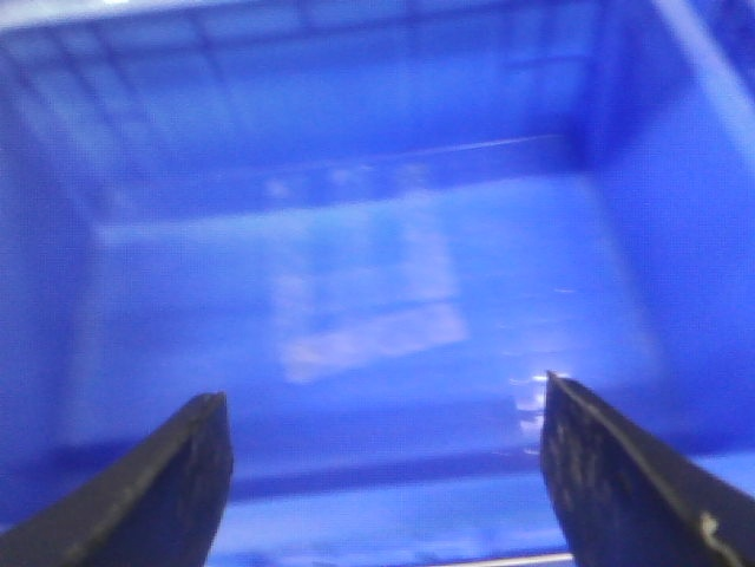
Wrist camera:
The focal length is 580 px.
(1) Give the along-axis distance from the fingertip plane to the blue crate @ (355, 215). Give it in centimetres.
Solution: 33.8 cm
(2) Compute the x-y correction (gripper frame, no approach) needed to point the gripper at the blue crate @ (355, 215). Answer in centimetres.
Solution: left by 1.6 cm, down by 4.7 cm
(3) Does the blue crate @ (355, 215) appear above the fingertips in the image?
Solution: yes
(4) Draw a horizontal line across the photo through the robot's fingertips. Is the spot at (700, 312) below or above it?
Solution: above
